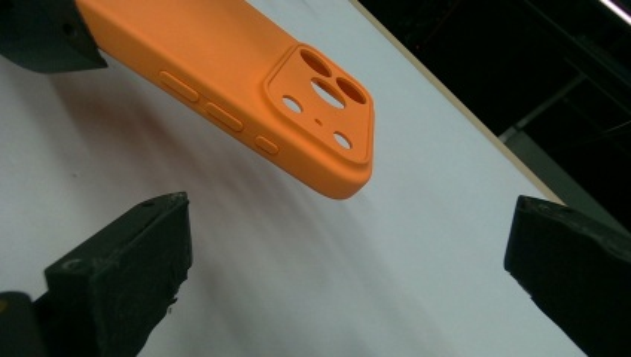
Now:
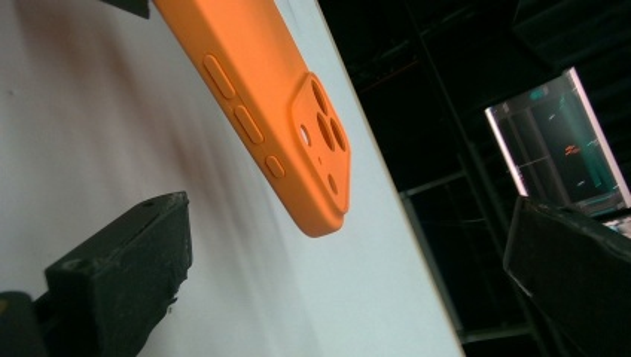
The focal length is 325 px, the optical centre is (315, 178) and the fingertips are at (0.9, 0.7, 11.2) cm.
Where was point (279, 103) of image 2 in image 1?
[249, 86]
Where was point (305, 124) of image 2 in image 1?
[291, 93]
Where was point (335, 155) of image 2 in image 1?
[346, 111]
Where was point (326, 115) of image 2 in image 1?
[329, 76]
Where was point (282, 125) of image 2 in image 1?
[256, 104]
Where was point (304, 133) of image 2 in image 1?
[293, 102]
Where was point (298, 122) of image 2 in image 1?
[278, 95]
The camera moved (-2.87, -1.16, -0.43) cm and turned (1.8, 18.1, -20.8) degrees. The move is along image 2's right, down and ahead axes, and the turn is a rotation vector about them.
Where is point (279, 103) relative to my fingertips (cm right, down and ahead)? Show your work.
Same point in image 1: (249, 86)
Lens distortion: small
Without the rotation = (249, 86) rotated by (-1.8, -18.1, 20.8) degrees = (176, 49)
Parallax in x = 176 − 279 = -103 px
Pixels from centre = 176 − 315 = -139 px
Depth = (focal length × move right − pixels from centre × move ahead) / parallax = (325 × (-2.87) − (-139) × (-0.43)) / (-103) = (-932.75 − 59.77) / (-103) = -992.52 / (-103) = 9.6 cm
Right of the camera = (x − centre x) × depth / focal length = (279 − 315) × 9.6 / 325 = -1.1 cm
Down from the camera = (y − centre y) × depth / focal length = (103 − 178) × 9.6 / 325 = -2.2 cm
Offset = (right, down, depth) − fingertips = (-1.1, -2.2, 9.6) − (0.9, 0.7, 11.2) = (-2.0, -2.9, -1.6) cm
Is that point where the fingertips would close? no
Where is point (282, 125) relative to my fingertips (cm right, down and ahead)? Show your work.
Same point in image 1: (256, 104)
Lens distortion: small
Without the rotation = (256, 104) rotated by (-1.8, -18.1, 20.8) degrees = (176, 70)
Parallax in x = 176 − 282 = -106 px
Pixels from centre = 176 − 315 = -139 px
Depth = (focal length × move right − pixels from centre × move ahead) / parallax = (325 × (-2.87) − (-139) × (-0.43)) / (-106) = (-932.75 − 59.77) / (-106) = -992.52 / (-106) = 9.4 cm
Right of the camera = (x − centre x) × depth / focal length = (282 − 315) × 9.4 / 325 = -1.0 cm
Down from the camera = (y − centre y) × depth / focal length = (125 − 178) × 9.4 / 325 = -1.5 cm
Offset = (right, down, depth) − fingertips = (-1.0, -1.5, 9.4) − (0.9, 0.7, 11.2) = (-1.9, -2.2, -1.8) cm
Is that point where the fingertips would close? no
